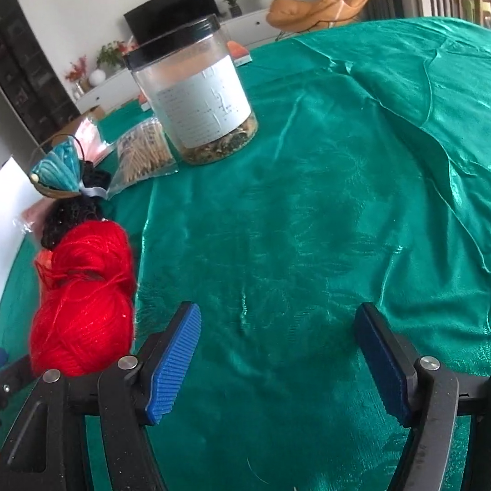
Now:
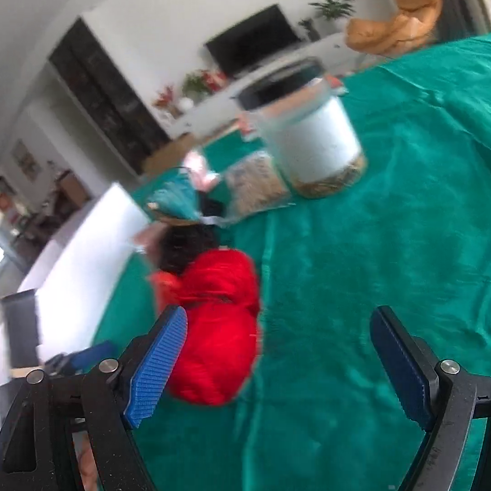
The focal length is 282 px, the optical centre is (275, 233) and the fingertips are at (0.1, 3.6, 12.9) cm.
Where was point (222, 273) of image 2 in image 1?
[91, 246]
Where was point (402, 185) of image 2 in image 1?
[294, 148]
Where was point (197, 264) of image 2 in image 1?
[68, 238]
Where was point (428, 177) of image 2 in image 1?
[325, 141]
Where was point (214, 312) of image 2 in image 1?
[80, 290]
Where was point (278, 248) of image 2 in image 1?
[158, 219]
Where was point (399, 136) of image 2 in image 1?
[298, 101]
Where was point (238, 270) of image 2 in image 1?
[110, 242]
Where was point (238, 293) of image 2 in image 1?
[108, 268]
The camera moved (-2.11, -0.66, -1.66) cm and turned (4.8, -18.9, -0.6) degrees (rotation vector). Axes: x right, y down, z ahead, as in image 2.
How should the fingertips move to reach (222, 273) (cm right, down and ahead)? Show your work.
In image 1: (91, 246)
Lens distortion: too large to triangulate
Depth by eye ~ 17.6 cm
Right of the camera = (x - centre x) * depth / focal length = (222 - 275) * 17.6 / 282 = -3.3 cm
Down from the camera = (y - centre y) * depth / focal length = (273 - 233) * 17.6 / 282 = 2.5 cm
From the fingertips = (right, down, depth) - fingertips = (-3.3, 2.5, 17.6) - (0.1, 3.6, 12.9) = (-3.4, -1.1, 4.7) cm
If I closed now, would that point be between the fingertips? no
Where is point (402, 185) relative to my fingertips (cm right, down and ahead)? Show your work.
In image 1: (294, 148)
Lens distortion: too large to triangulate
Depth by eye ~ 20.6 cm
Right of the camera ~ 10.2 cm
Down from the camera ~ -3.9 cm
From the fingertips = (right, down, depth) - fingertips = (10.2, -3.9, 20.6) - (0.1, 3.6, 12.9) = (10.1, -7.5, 7.7) cm
If I closed now, would that point be between the fingertips? no
